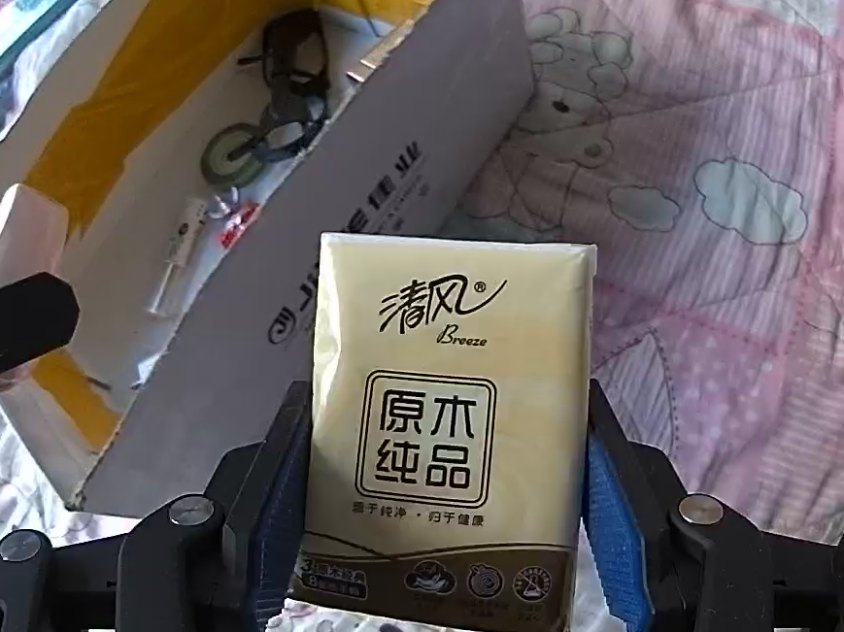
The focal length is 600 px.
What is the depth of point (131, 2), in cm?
32.9
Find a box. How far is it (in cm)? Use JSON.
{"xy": [131, 418], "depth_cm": 17.7}
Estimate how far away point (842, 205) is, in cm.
27.3
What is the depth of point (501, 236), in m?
0.313
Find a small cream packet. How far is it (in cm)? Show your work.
Pixel: (449, 352)
Endpoints: (313, 420), (584, 443)
Apparent size = sqrt((584 - 313)^2 + (443 - 420)^2) = 272 px
True size: about 4.8 cm
Depth = focal length * true size / apparent size = 600 * 4.8 / 272 = 10.6 cm
